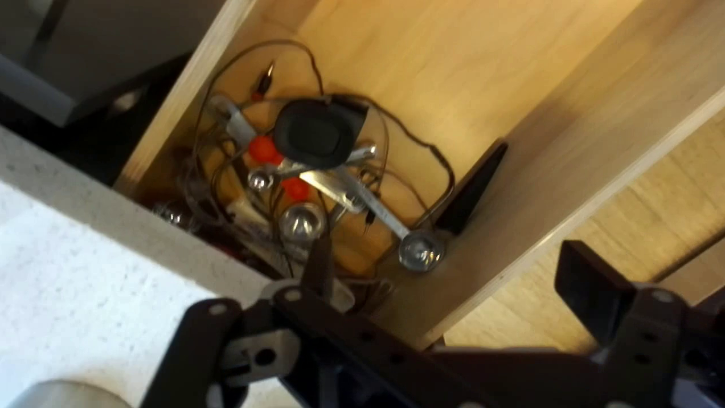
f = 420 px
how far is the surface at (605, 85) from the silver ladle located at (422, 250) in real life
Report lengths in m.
Roughly 0.193m.
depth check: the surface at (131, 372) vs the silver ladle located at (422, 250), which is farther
It would be the silver ladle located at (422, 250).
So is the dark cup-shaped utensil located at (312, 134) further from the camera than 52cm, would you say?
No.
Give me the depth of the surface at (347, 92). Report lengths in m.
Depth: 0.312m.
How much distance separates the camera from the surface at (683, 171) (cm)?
Roughly 117.4cm from the viewpoint.
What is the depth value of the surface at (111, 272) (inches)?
The depth is 8.7in.
